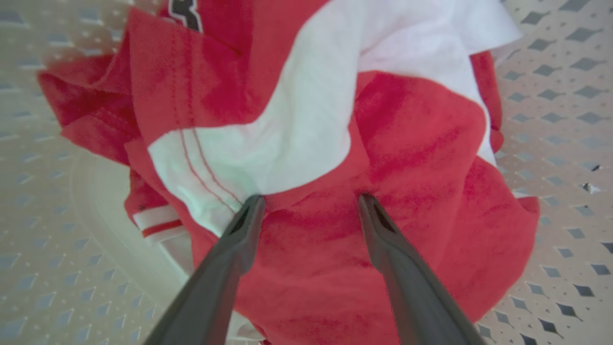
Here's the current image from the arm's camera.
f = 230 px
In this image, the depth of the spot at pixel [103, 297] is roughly 14.2cm.
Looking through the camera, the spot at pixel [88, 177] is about 14.0cm away.
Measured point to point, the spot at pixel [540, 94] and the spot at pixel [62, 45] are 21.0cm apart.
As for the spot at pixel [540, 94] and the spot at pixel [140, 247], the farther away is the spot at pixel [140, 247].
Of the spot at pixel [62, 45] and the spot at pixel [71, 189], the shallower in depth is the spot at pixel [62, 45].
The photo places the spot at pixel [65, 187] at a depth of 13.3cm.
